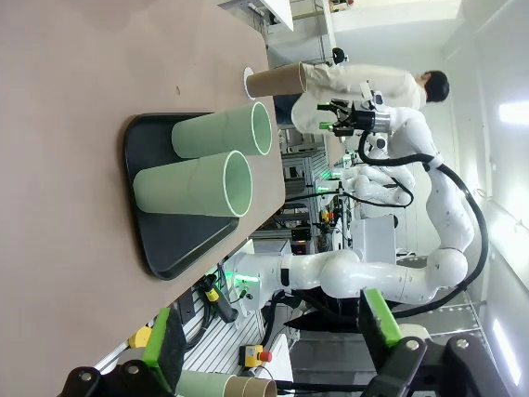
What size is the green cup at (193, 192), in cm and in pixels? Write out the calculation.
Real size ≈ 17.2 cm
Edge pixels: (137, 204), (251, 180)
Apparent size = √((251 - 137)² + (204 - 180)²) = 116 px
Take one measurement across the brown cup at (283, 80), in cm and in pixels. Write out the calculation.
Real size ≈ 17.6 cm
Edge pixels: (246, 88), (306, 76)
Apparent size = √((306 - 246)² + (88 - 76)²) = 61 px
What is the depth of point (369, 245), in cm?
257.3
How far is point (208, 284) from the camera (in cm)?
86.0
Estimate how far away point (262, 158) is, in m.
1.055
